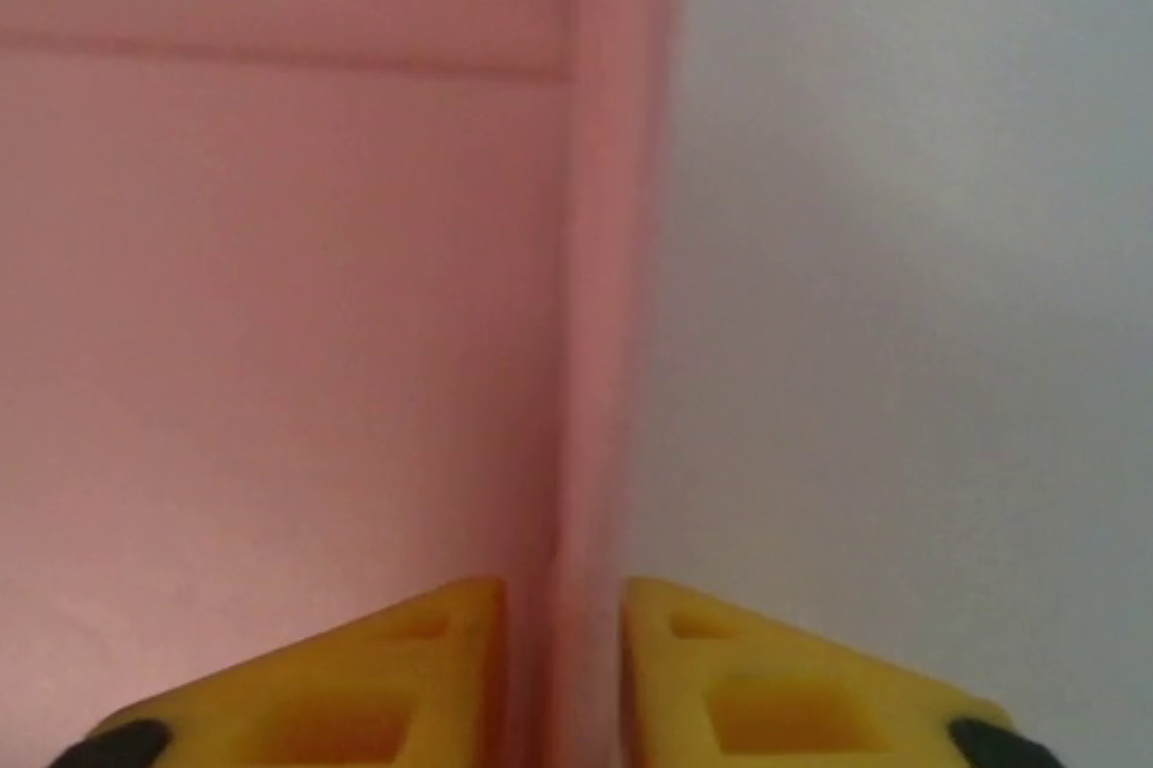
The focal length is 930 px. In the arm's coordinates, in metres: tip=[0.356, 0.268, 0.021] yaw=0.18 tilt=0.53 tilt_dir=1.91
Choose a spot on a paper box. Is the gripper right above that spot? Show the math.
Paper box: at (177, 310)
Spot straight below the gripper: (579, 584)
Offset right in the picture ≈ -0.048 m
Offset up in the picture ≈ 0.031 m
Picture right, in the arm's axes = (cos(yaw), sin(yaw)) = (cos(0.18), sin(0.18)) = (0.984, 0.179)
Picture up, in the arm's axes = (-sin(yaw), cos(yaw)) = (-0.179, 0.984)
Move = offset right · picture right + offset up · picture up = -0.048 · (0.984, 0.179) + 0.031 · (-0.179, 0.984) = (-0.053, 0.022) m
Target = tip + move = (0.356, 0.268) + (-0.053, 0.022) = (0.303, 0.290) m
Distance to move = √((-0.053)² + 0.022²) = 0.057 m
Lined up (within 0.02 m)? 0.057 ≥ 0.02, so no
